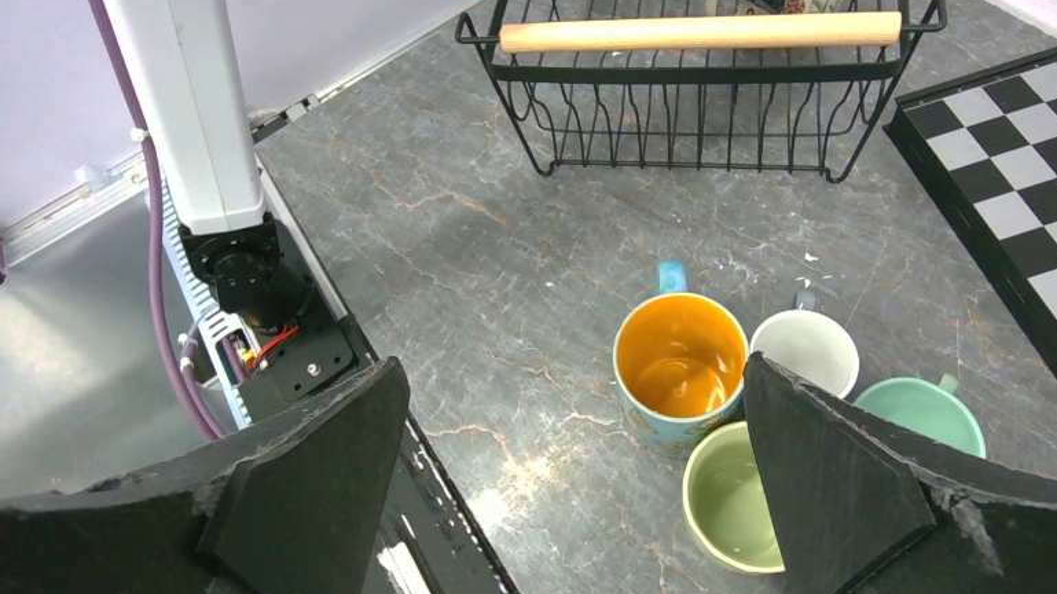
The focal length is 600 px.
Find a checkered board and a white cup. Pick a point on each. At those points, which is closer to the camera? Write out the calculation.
Checkered board: at (1034, 157), depth: about 47.8 cm
White cup: at (803, 340), depth: about 40.8 cm
Comparison: 40.8 < 47.8
Answer: white cup
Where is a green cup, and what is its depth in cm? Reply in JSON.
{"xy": [911, 402], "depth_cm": 40.2}
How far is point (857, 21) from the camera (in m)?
0.350
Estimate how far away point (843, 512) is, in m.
0.094
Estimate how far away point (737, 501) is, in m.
0.433
